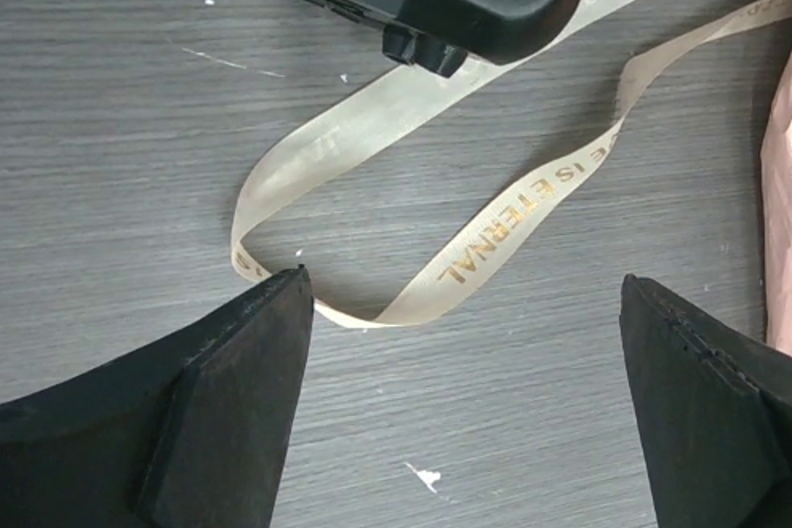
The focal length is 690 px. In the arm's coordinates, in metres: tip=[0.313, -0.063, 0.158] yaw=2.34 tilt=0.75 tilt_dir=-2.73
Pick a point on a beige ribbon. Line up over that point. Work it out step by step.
Beige ribbon: at (402, 100)
Going straight down, the gripper lands at: (354, 180)
Gap right in the image ≈ 0.020 m
Gap up in the image ≈ 0.032 m
Image right, in the arm's axes = (cos(yaw), sin(yaw)) = (cos(2.34), sin(2.34)) = (-0.696, 0.718)
Image up, in the arm's axes = (-sin(yaw), cos(yaw)) = (-0.718, -0.696)
Move = gap right * image right + gap up * image up = 0.020 * (-0.696, 0.718) + 0.032 * (-0.718, -0.696) = (-0.037, -0.008) m
New position = tip + move = (0.313, -0.063) + (-0.037, -0.008) = (0.276, -0.071) m
Length of the move = sqrt((-0.037)^2 + (-0.008)^2) = 0.038 m
Lined up already (within 0.02 m)? 0.038 >= 0.02, so no
